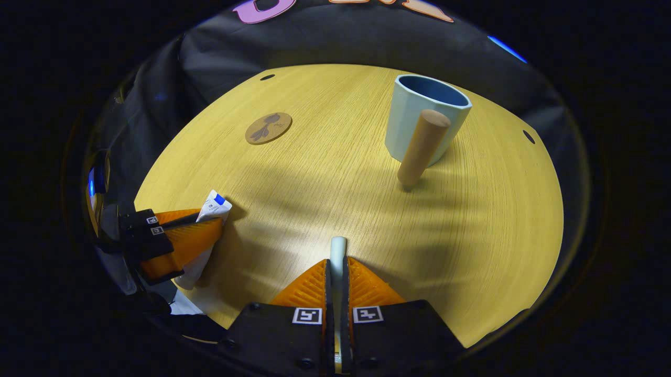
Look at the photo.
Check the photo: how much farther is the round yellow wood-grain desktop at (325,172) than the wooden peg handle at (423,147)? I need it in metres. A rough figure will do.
0.09 m

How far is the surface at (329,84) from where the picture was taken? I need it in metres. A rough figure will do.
0.31 m

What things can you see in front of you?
Cup with wooden handle, round coaster, table, orange-fingered grippers, white item

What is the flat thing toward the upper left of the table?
A round brown coaster-like disc

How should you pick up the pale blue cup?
Grip its handle firmly and keep it upright

